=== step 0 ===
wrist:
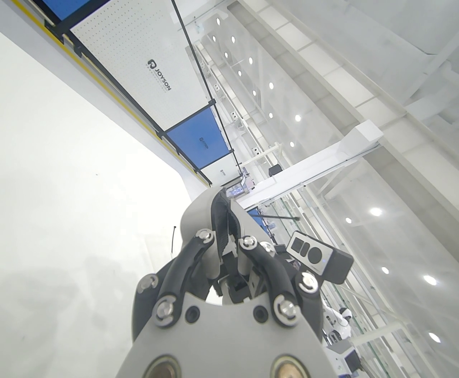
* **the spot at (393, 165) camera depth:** 2.6 metres
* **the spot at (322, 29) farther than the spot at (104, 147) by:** 2.4 metres
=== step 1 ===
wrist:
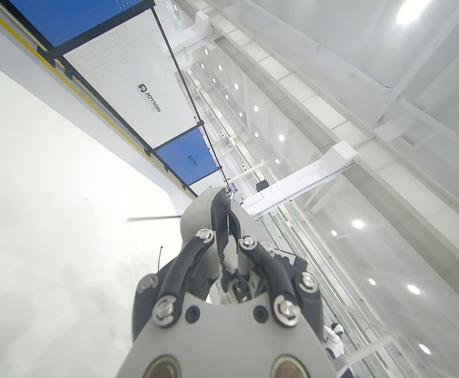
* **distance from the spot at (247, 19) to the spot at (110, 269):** 5.6 metres
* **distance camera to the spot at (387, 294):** 3.4 metres
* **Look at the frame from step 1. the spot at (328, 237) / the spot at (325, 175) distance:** 2.3 metres
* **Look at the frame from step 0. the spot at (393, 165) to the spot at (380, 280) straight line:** 2.8 metres
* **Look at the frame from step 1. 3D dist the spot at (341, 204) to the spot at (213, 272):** 4.4 metres
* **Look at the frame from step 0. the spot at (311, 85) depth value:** 3.4 metres
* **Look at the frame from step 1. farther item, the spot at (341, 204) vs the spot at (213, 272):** The spot at (341, 204)
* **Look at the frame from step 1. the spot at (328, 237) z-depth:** 4.5 metres
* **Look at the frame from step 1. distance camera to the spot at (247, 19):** 3.7 metres
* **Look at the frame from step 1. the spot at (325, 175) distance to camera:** 3.0 metres
